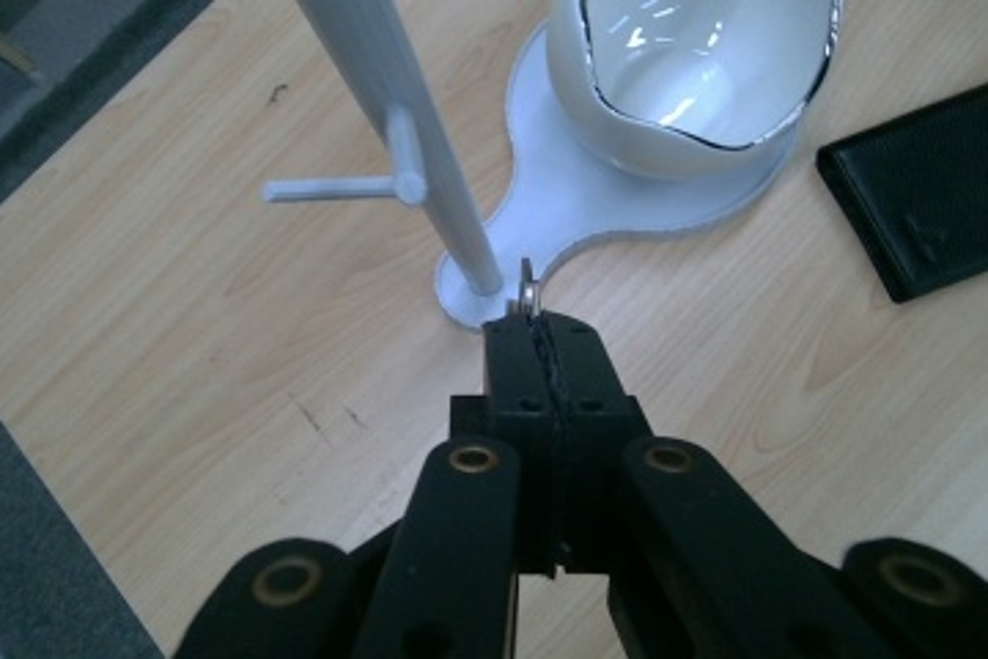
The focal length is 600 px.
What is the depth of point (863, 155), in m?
0.315
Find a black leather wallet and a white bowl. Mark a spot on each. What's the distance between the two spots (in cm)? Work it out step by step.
Black leather wallet: at (942, 179), depth ≈ 30.7 cm
White bowl: at (687, 75), depth ≈ 34.2 cm
Offset across the image ≈ 13.9 cm
Depth offset = 34.2 - 30.7 = 3.5 cm
Total distance = sqrt(offset across the image^2 + depth offset^2) = sqrt(13.9^2 + 3.5^2) = 14.3 cm
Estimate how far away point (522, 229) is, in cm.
34.2
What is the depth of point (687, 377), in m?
0.322
